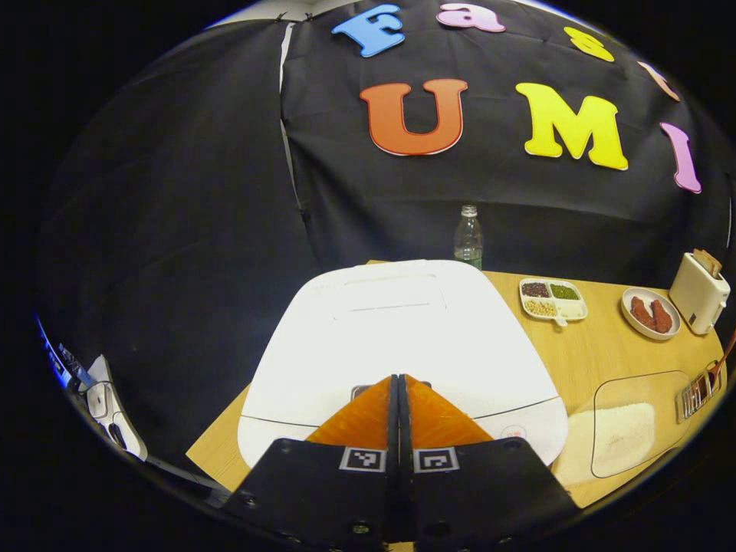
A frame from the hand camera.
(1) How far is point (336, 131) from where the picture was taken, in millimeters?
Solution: Approximately 608 mm
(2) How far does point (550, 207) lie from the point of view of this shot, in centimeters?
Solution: Approximately 49.3 cm
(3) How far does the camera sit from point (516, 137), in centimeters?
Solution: Approximately 44.3 cm
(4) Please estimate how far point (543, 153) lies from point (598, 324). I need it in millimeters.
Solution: Approximately 492 mm
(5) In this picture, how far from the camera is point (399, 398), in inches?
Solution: Approximately 4.7 in
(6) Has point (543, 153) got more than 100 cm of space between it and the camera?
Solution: No
